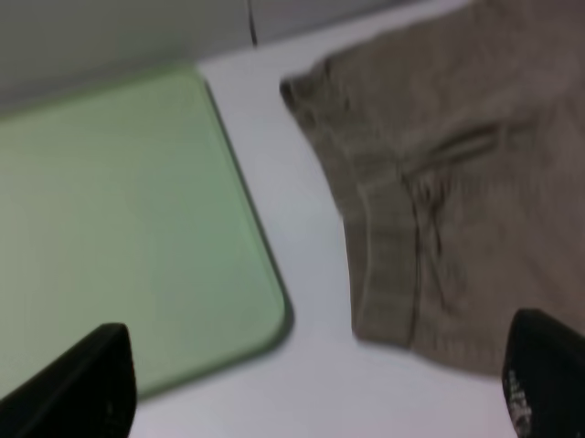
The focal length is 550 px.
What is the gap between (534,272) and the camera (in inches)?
16.95

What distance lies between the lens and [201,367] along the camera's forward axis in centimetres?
40.8

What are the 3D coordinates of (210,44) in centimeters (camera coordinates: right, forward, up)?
(-9.5, 65.6, 20.3)

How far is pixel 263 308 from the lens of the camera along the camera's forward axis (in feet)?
1.425

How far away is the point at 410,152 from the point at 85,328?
1.008 feet

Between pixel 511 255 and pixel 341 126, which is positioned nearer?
pixel 511 255

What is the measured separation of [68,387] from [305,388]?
32.9 centimetres

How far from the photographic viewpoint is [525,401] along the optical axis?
0.100 m

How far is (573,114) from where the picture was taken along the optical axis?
1.641ft

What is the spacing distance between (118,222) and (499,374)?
34.1 centimetres

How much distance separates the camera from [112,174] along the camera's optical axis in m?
0.550

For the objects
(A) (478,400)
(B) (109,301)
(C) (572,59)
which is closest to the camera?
(A) (478,400)

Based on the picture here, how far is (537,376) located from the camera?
0.312ft

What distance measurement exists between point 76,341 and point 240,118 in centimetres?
28.0

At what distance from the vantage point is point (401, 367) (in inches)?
15.61

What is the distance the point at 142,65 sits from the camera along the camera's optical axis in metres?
0.649

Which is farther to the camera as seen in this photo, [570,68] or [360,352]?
[570,68]

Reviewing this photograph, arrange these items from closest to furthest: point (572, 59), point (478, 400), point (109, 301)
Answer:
point (478, 400)
point (109, 301)
point (572, 59)

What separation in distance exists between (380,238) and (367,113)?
15.7 centimetres

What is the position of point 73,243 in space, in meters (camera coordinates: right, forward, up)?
(-0.194, 0.498, -0.023)

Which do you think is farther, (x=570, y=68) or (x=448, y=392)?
(x=570, y=68)

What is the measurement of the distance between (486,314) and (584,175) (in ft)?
0.525

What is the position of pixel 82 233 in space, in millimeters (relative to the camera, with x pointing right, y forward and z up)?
(-188, 504, -14)
